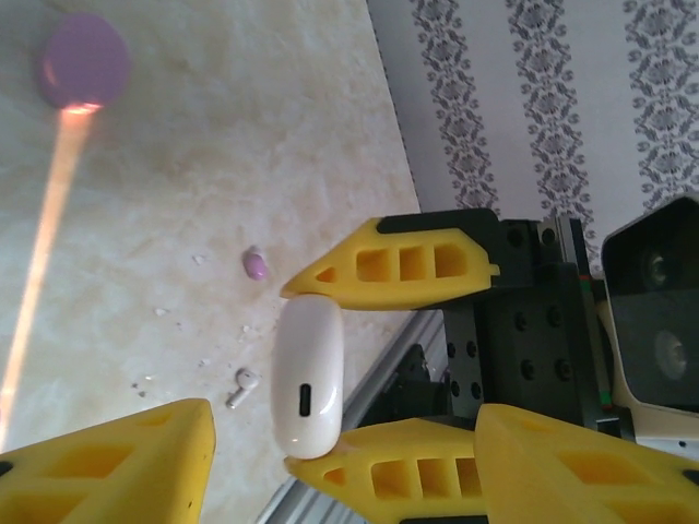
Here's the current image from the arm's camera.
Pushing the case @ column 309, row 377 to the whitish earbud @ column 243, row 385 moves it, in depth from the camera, farther
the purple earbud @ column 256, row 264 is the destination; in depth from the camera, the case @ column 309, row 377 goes farther
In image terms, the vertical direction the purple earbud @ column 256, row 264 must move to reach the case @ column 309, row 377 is down.
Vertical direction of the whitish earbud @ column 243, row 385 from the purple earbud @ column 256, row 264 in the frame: down
